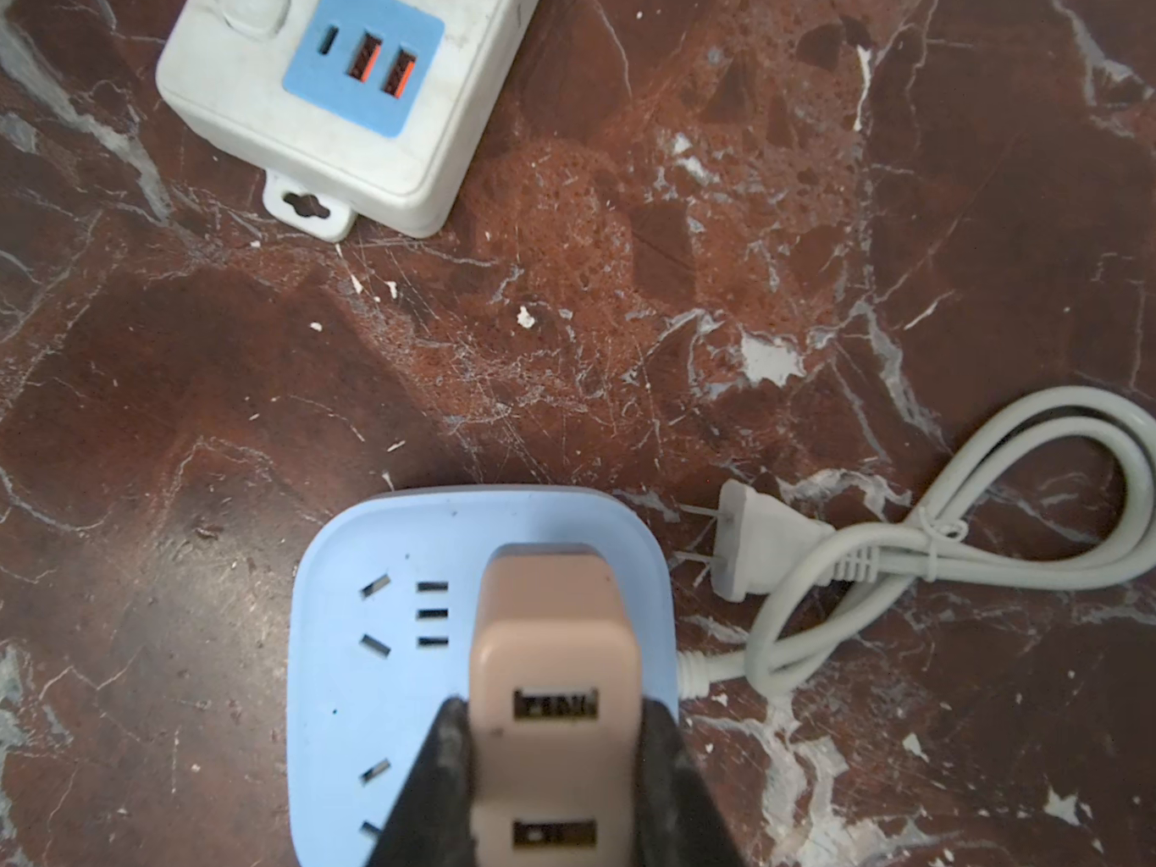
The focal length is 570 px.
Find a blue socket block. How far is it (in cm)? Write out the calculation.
Location: (367, 51)
Opposite edges: (306, 30), (422, 82)
Size in the image = sqrt((422 - 306)^2 + (82 - 30)^2) = 127 px
Real size ≈ 3.3 cm
Depth = focal length * real size / size in the image = 570 * 3.3 / 127 = 14.8 cm
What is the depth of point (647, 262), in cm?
18.3
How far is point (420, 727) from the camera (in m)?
0.142
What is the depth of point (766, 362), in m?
0.182
